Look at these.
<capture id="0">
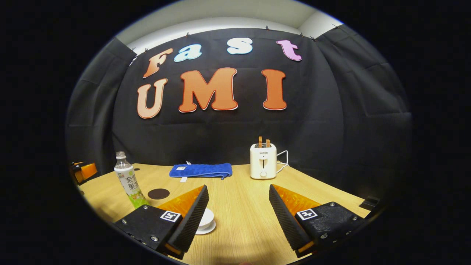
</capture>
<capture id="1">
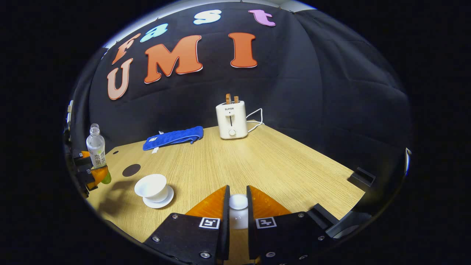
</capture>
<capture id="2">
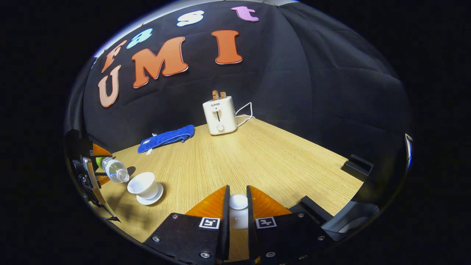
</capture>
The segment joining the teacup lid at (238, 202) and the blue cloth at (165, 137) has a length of 62 centimeters.
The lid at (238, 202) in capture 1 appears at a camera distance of 11 centimeters.
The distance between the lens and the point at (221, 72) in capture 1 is 65 centimeters.
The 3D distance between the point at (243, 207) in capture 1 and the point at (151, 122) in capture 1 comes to 83 centimeters.
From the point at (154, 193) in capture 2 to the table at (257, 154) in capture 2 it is 29 centimeters.
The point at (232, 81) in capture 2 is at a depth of 73 centimeters.
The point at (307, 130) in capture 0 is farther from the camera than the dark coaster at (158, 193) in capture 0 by 44 centimeters.
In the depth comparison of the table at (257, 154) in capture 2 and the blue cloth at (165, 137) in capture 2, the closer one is the table.
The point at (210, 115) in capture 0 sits 75 centimeters from the camera.
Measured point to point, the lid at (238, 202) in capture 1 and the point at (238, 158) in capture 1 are 26 centimeters apart.
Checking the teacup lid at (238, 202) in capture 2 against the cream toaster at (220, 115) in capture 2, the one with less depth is the teacup lid.
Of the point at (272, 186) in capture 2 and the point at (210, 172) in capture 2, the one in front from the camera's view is the point at (272, 186) in capture 2.
